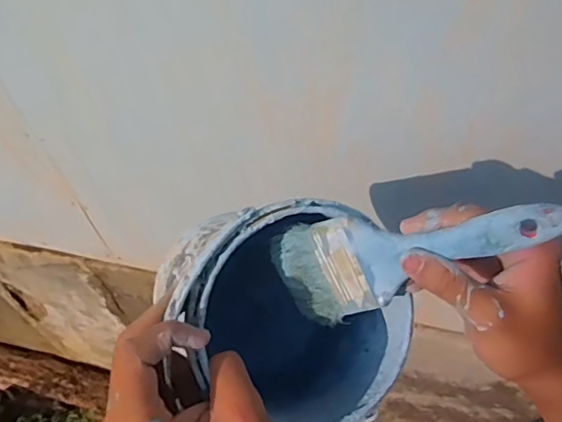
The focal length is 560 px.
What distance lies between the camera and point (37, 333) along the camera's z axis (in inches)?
58.85

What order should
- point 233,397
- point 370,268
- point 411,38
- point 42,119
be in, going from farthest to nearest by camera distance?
1. point 42,119
2. point 411,38
3. point 370,268
4. point 233,397

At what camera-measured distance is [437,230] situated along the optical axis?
0.33 metres

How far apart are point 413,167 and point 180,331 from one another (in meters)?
0.41

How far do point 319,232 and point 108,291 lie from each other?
0.91 m

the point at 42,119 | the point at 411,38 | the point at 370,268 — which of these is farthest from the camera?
the point at 42,119

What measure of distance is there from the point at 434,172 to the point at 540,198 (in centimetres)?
12.3

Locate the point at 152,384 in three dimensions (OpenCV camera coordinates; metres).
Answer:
(-0.066, 0.090, 0.295)

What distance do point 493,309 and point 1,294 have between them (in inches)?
50.55

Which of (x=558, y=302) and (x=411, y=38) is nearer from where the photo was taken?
(x=558, y=302)

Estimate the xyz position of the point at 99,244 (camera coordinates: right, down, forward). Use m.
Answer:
(-0.324, 0.062, 1.046)

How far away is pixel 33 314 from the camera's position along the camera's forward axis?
55.59 inches

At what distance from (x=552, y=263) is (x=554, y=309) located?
29mm

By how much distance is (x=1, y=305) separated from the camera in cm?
141.1

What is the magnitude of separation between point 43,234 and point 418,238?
2.991ft

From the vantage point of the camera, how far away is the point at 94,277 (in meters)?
1.13

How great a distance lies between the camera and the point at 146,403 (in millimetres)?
290

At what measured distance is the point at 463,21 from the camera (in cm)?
49.1

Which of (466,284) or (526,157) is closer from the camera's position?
(466,284)

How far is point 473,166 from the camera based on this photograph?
0.61 meters

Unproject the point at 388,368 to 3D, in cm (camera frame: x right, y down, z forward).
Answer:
(7.6, 11.1, 38.3)

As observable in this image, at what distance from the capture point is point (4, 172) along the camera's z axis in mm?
952

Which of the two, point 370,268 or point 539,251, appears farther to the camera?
point 370,268
